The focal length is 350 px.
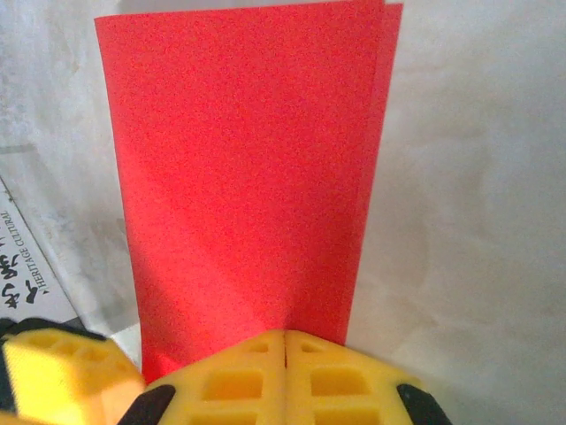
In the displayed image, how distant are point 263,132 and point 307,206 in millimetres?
20

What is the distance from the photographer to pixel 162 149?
0.109 m

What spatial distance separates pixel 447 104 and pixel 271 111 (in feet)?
0.119

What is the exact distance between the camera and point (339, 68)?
6.3cm

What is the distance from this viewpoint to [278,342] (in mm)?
81

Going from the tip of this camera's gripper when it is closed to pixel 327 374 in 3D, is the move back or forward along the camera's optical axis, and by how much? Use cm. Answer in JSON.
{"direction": "back", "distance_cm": 2.3}

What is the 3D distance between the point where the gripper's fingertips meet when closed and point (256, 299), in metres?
0.015

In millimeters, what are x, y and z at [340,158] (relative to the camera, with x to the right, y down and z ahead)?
(11, -11, 68)

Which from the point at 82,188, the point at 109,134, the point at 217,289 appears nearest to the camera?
the point at 217,289

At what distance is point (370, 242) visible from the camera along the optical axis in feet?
0.227

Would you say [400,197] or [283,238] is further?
[283,238]

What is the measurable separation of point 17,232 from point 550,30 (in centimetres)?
36.2

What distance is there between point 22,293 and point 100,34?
22.5cm

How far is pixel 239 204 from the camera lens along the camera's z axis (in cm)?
9.1

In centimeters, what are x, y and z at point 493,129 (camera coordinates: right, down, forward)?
(3.1, -1.3, 5.0)

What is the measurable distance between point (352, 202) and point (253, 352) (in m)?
0.040

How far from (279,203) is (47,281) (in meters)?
0.257

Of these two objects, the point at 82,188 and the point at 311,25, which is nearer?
the point at 311,25

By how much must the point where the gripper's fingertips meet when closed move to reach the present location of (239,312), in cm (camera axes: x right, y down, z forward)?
(-1.4, -0.7, 1.1)

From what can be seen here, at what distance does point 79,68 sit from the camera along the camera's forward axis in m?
0.143

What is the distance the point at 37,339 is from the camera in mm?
152

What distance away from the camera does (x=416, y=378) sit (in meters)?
0.068

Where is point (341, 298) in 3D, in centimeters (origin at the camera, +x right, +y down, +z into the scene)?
(1.3, 1.8, 7.7)

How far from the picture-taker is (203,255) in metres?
0.109

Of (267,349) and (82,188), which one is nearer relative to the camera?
(267,349)

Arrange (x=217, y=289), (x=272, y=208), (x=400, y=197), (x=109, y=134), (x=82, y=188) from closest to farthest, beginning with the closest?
(x=400, y=197) < (x=272, y=208) < (x=217, y=289) < (x=109, y=134) < (x=82, y=188)

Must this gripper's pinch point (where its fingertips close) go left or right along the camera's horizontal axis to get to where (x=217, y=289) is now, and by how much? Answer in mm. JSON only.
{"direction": "left", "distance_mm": 21}
